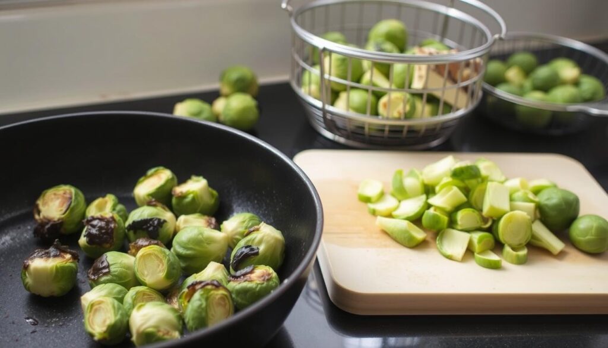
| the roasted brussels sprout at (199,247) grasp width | 3.5 cm |
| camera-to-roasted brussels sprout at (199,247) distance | 59.2 cm |
